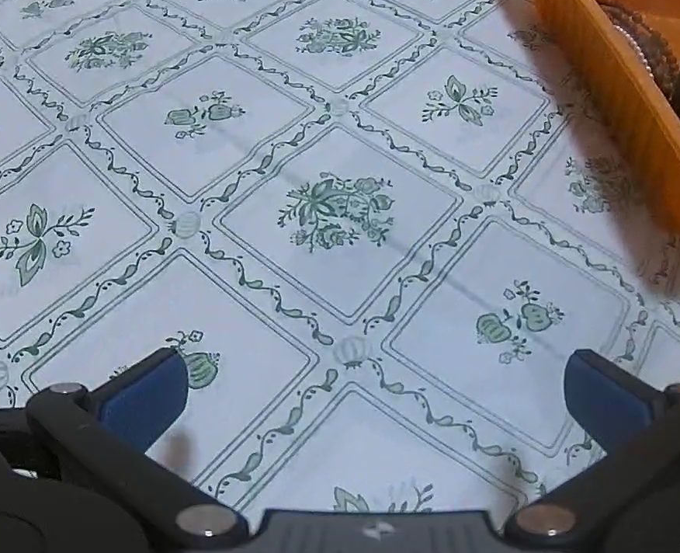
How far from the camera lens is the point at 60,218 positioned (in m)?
0.23

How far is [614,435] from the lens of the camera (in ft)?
0.35

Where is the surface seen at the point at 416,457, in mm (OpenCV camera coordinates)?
(25, 61, 185)

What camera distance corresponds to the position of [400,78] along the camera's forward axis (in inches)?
11.66

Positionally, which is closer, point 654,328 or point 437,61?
point 654,328

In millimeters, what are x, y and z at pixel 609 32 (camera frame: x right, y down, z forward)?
(130, -116, 239)

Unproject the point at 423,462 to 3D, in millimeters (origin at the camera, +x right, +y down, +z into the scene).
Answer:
(27, 62, 184)

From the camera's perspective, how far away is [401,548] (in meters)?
0.06

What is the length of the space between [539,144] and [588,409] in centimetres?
18.6

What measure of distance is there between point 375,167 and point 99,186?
124mm

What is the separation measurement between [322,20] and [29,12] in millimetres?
198

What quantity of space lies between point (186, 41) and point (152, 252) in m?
0.15

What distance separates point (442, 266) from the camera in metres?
0.23

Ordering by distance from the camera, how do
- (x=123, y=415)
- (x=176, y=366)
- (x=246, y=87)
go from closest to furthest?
(x=123, y=415) → (x=176, y=366) → (x=246, y=87)

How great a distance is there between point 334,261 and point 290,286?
21 millimetres

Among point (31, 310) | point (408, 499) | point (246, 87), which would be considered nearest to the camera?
point (408, 499)

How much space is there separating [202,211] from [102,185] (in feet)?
0.16

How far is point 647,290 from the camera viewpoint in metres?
0.23

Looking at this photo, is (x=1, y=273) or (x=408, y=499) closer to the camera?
(x=408, y=499)

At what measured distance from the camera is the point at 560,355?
20.7cm

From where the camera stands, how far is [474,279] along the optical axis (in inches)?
8.84

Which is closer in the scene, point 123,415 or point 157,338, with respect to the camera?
point 123,415

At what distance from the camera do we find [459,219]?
9.53 inches
